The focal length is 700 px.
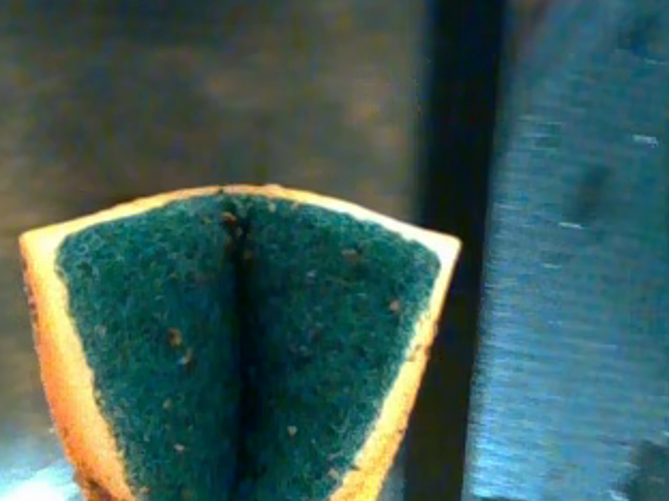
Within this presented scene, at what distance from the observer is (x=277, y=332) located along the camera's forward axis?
0.09m

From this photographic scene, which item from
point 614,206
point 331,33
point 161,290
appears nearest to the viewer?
point 161,290

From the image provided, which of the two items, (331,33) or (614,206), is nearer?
(331,33)

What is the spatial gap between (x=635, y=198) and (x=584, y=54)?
47 mm

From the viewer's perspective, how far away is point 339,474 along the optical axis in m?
0.08

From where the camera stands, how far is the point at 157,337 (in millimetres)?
82

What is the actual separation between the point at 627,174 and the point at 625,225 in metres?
0.02

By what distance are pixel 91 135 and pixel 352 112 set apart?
0.244 feet

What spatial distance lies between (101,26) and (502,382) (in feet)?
0.52

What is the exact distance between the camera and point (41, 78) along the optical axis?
0.596 feet

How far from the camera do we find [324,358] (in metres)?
0.09

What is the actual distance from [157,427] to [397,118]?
0.15 metres

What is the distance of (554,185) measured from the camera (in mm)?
226

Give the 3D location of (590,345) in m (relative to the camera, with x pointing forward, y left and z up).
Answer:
(0.232, -0.079, -0.031)

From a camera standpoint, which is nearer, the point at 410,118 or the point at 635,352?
the point at 410,118

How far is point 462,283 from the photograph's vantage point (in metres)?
0.19

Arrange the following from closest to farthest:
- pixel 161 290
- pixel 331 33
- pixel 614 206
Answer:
pixel 161 290, pixel 331 33, pixel 614 206

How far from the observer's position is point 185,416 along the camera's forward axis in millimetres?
79

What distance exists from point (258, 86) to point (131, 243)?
120mm

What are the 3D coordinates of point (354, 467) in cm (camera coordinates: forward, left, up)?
(8.2, -0.2, -2.6)

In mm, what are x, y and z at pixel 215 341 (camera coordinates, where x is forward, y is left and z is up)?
(85, 15, -11)

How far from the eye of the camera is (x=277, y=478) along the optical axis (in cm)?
7.9

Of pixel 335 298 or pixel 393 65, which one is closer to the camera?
pixel 335 298
